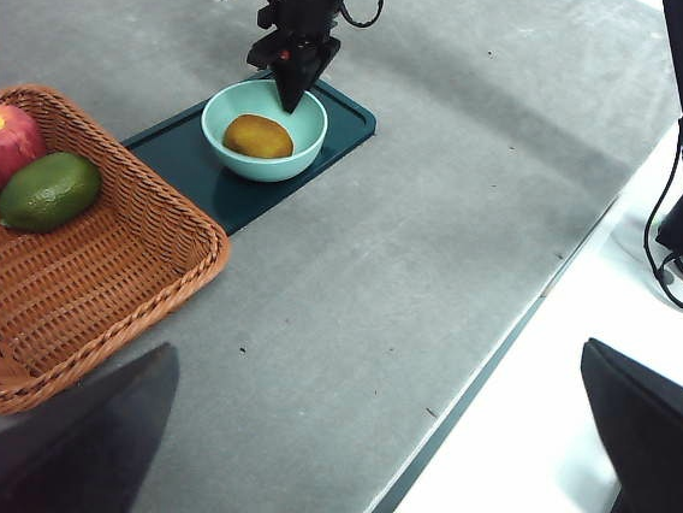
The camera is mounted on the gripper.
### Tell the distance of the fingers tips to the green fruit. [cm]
42.9

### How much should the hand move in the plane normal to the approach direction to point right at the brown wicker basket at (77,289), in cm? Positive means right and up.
-24.9, -13.5

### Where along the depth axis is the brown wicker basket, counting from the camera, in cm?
44.7

